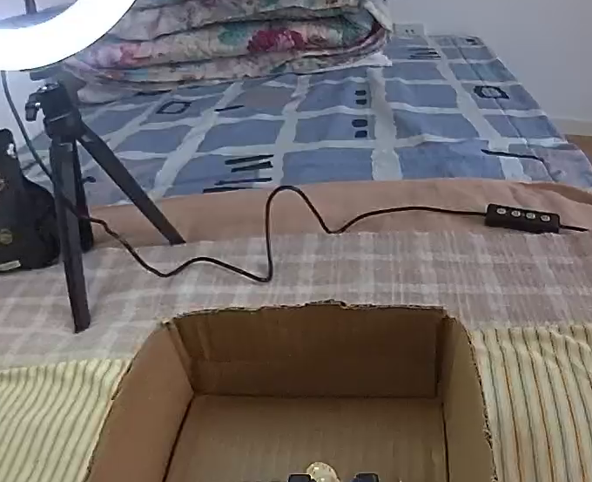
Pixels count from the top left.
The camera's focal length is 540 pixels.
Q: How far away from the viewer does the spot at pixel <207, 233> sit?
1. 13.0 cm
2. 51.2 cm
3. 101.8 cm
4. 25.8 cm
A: 2.
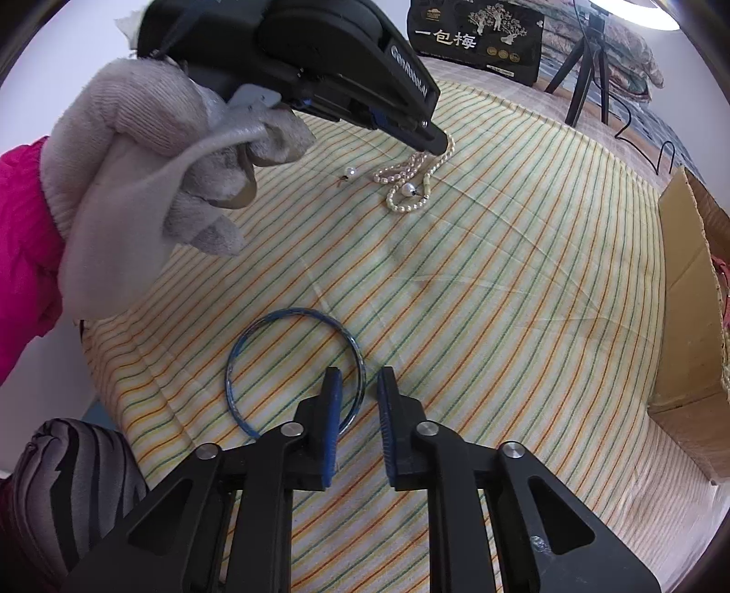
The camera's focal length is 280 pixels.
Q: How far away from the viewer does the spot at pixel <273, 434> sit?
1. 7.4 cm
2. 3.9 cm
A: 1.
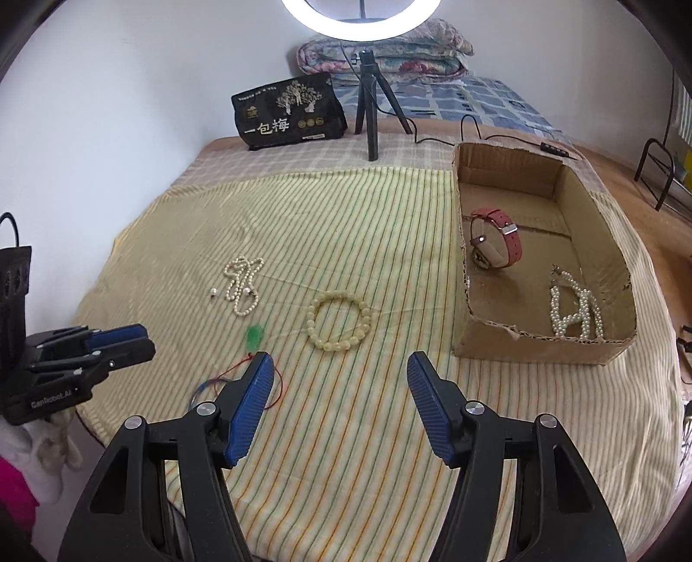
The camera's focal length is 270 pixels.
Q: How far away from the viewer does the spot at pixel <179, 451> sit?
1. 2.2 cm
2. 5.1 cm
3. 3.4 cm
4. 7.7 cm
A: 2.
